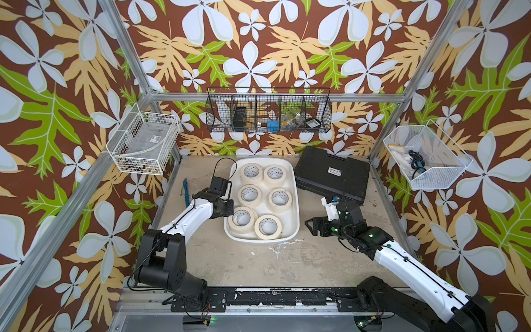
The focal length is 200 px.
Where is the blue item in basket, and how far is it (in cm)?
(273, 126), 96.9 cm
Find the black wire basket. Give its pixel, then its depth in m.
(236, 113), 1.015 m
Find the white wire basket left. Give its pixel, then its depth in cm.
(150, 141), 79.6 cm
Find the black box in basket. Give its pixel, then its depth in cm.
(239, 114), 101.8 cm
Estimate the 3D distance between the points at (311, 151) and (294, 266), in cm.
64.0
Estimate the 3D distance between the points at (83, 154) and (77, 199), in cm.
14.3
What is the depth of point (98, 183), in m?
0.62
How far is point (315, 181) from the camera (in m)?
1.02
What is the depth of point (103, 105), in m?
0.69
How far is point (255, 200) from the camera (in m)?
0.95
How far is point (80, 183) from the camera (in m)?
0.59
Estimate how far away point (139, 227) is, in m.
0.90
